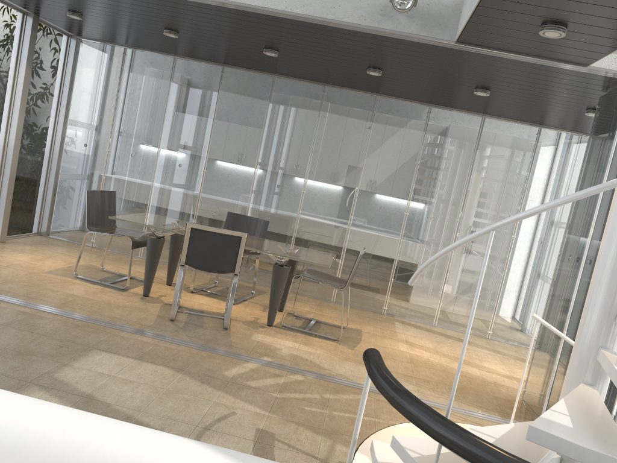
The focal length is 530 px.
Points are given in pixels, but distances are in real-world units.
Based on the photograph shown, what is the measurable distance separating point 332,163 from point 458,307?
7.94 feet

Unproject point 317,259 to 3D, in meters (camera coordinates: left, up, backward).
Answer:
(-0.09, -0.28, -5.34)

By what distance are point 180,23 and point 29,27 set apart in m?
2.29

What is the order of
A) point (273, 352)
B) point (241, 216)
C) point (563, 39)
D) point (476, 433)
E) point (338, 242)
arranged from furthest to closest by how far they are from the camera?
point (338, 242), point (241, 216), point (273, 352), point (563, 39), point (476, 433)

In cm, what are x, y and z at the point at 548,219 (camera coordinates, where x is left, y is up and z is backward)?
(-294, 15, -654)

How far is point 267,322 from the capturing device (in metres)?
5.33

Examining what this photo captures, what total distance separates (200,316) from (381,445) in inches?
107

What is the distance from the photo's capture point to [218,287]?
6.44 m

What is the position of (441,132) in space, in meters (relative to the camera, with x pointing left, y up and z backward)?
(-1.65, 1.22, -6.59)

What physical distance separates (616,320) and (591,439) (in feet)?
2.86

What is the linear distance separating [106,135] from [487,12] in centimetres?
541

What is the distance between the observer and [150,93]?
699 centimetres

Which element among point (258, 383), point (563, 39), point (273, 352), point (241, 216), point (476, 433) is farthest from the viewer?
point (241, 216)

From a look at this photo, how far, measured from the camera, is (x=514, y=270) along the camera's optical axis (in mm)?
6615

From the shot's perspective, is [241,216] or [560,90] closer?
[560,90]

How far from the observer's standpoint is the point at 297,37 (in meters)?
4.68

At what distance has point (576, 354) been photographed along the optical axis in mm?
2742

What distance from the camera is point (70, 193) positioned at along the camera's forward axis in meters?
7.23

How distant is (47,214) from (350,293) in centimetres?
424

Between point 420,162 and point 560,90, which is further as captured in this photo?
point 420,162

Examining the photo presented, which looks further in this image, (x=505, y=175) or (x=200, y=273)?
(x=200, y=273)

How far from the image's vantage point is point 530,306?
262 inches

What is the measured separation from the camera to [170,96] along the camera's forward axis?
6984mm
